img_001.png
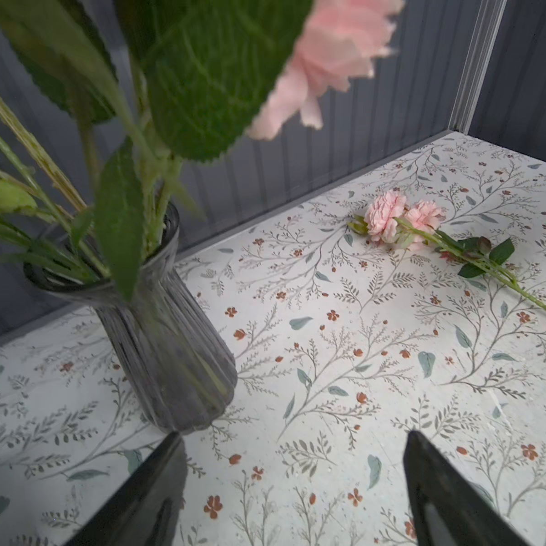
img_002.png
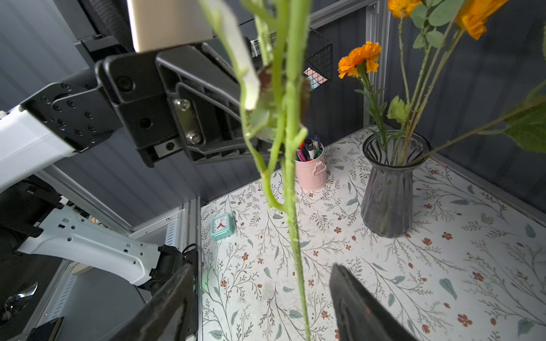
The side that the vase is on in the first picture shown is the left.
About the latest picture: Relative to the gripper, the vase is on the right.
